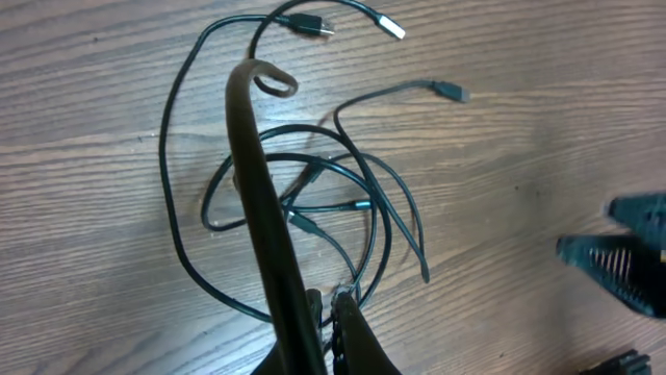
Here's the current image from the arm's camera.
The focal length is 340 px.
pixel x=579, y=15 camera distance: 16.2 inches
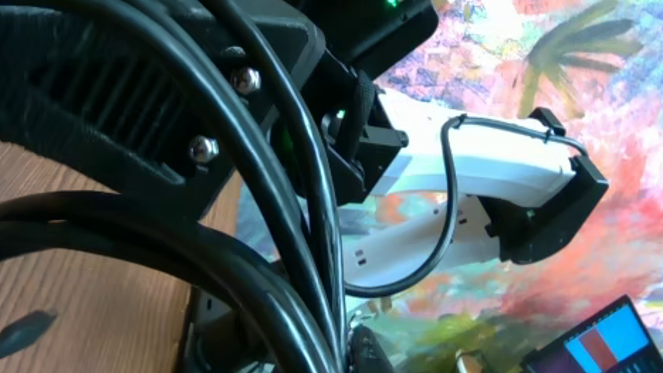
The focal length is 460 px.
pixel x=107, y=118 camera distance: 3.8 inches
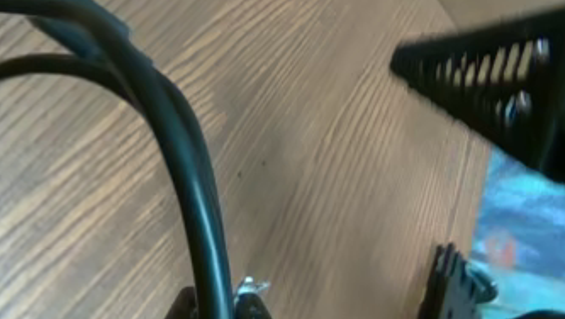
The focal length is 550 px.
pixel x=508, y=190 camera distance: 43.4 inches
